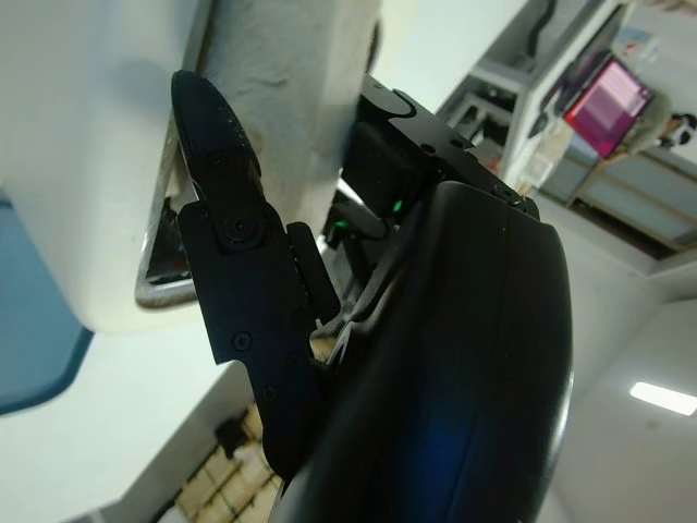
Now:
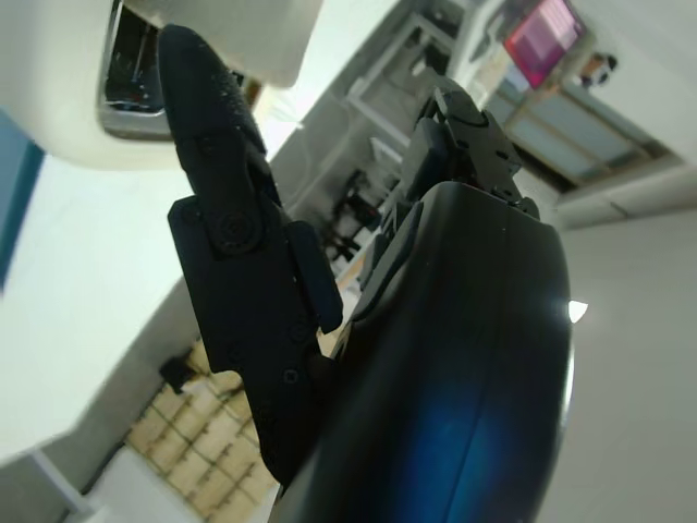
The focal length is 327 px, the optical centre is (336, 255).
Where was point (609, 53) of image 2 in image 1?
[687, 113]
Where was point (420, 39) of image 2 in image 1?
[477, 116]
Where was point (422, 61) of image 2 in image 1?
[479, 134]
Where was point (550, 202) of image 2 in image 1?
[643, 269]
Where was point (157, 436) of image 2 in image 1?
[205, 501]
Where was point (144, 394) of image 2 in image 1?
[199, 454]
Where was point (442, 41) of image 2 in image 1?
[499, 116]
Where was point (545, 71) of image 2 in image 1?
[614, 140]
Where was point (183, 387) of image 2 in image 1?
[235, 452]
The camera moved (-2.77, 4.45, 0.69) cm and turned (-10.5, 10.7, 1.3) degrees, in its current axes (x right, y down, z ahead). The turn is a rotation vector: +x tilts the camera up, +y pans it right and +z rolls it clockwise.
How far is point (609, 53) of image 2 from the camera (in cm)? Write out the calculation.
Match in image 1: (687, 113)
Lens distortion: too large to triangulate
Depth by eye ≈ 262.2 cm
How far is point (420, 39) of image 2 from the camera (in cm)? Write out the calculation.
Match in image 1: (477, 116)
Lens distortion: small
Without the rotation = (477, 116) rotated by (10.5, -10.7, -1.3) degrees = (415, 47)
Parallax in y = 47 − 39 = 8 px, too small to triangulate
Depth by eye ≈ 249.6 cm
